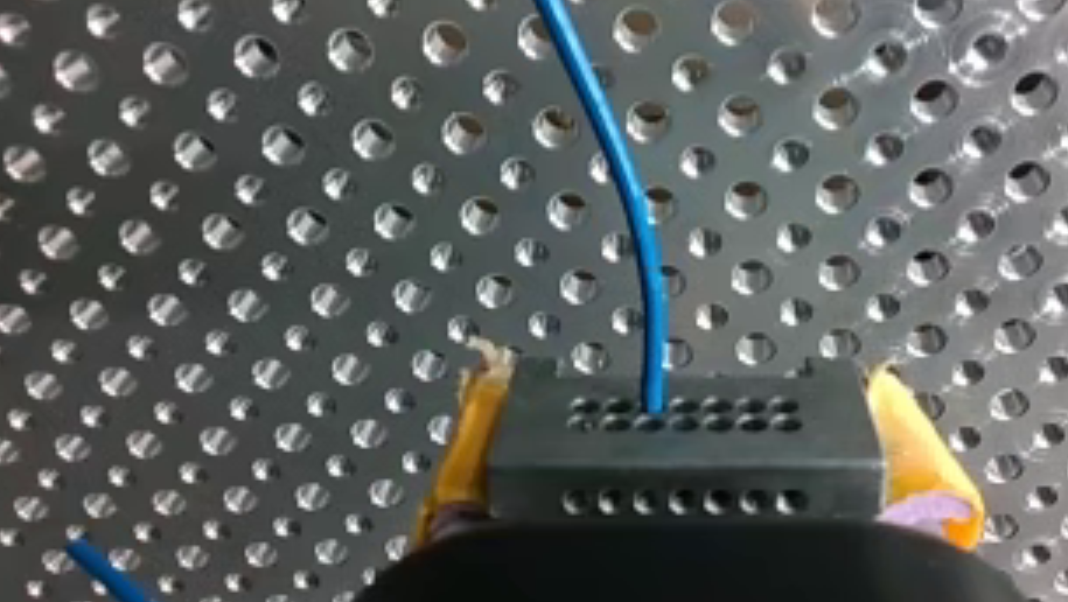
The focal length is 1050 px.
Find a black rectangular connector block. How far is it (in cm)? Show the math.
Pixel: (758, 449)
Endpoints: (495, 441), (877, 441)
Size in the image = 877 - 495 = 382 px
Real size ≈ 4.1 cm
Distance = focal length · real size / size in the image = 1050 · 4.1 / 382 = 11.3 cm
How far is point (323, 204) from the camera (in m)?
0.238
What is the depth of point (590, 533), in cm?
8.3
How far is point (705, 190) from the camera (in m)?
0.233
